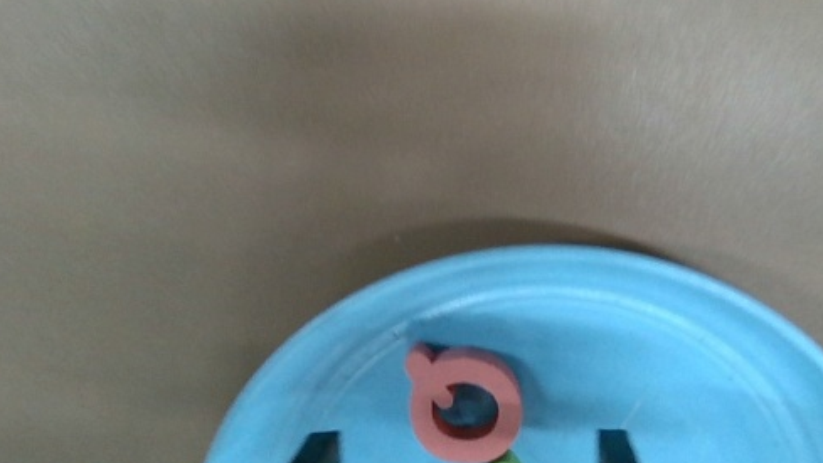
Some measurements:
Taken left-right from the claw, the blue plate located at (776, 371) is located 8.3cm to the right.
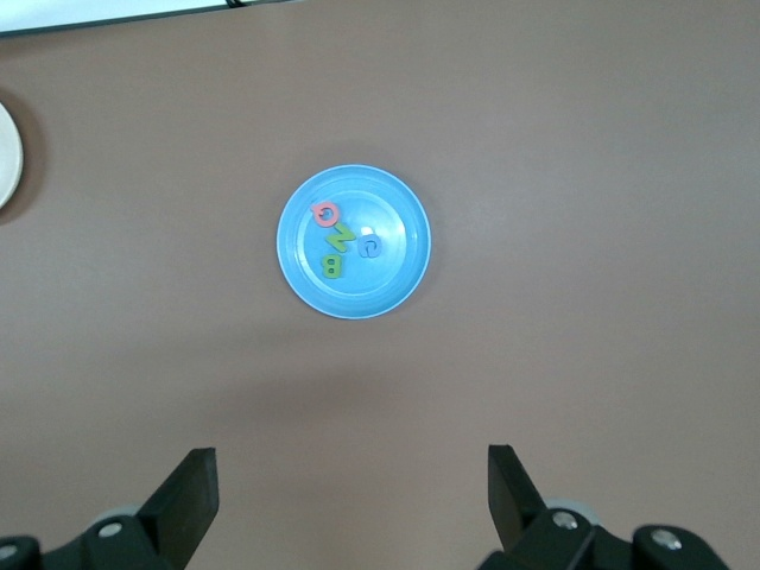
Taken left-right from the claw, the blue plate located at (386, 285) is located 2.0cm to the right.
